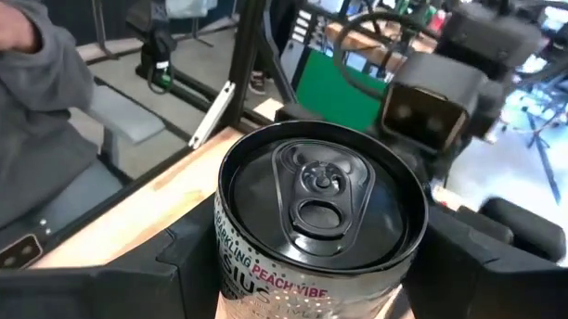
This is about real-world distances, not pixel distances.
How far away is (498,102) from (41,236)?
48.3 cm

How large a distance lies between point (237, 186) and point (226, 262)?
2.0 cm

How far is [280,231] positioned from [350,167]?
3.2 centimetres

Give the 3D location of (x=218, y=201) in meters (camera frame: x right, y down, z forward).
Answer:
(-0.016, 0.011, 0.076)

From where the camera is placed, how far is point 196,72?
2.442 metres

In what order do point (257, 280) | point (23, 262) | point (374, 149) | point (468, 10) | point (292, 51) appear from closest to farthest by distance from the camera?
point (257, 280) → point (374, 149) → point (468, 10) → point (23, 262) → point (292, 51)

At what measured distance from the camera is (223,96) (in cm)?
61.8

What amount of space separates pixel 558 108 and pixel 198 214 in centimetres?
484.0

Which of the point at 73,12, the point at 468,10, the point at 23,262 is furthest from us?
the point at 73,12

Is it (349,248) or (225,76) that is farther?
(225,76)

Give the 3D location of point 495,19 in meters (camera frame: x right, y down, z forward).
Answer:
(0.133, -0.089, 0.186)

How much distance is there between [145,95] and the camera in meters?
2.148

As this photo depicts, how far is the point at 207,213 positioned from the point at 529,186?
10.783 feet

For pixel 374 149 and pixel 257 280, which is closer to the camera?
pixel 257 280

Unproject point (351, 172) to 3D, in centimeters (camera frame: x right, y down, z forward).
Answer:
(2.1, 0.4, 9.2)

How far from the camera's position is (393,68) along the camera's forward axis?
1416 mm

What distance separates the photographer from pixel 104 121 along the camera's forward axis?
0.703 metres

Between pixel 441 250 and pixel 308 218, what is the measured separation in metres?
0.033

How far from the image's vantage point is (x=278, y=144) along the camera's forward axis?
9.8cm

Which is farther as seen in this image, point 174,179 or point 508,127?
point 508,127

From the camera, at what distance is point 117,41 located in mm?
2524

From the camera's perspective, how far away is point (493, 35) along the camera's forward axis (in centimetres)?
18.5

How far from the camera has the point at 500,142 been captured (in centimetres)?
309.8
